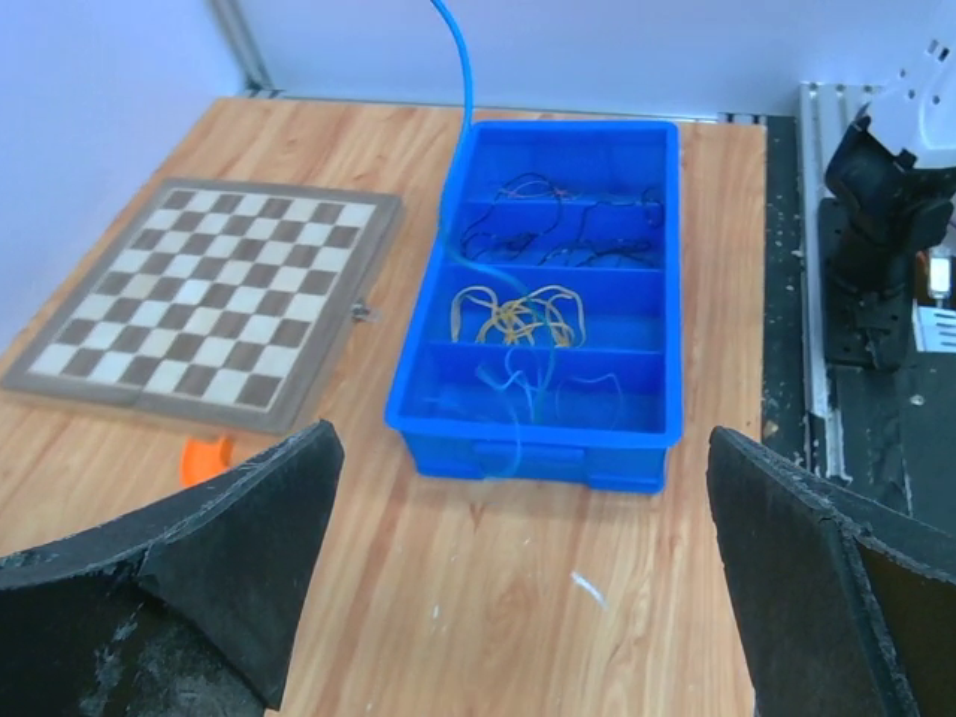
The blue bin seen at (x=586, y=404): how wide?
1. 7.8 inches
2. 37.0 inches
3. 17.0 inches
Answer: 1
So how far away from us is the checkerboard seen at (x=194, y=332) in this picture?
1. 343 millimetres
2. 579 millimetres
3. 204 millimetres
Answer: 2
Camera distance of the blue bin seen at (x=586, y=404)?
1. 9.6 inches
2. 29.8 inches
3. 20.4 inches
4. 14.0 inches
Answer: 3
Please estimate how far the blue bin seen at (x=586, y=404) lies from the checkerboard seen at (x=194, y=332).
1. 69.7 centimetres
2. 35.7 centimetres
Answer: 2
